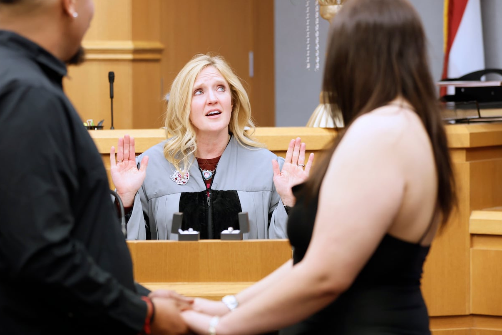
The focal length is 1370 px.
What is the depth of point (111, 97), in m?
6.992
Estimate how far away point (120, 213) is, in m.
4.672
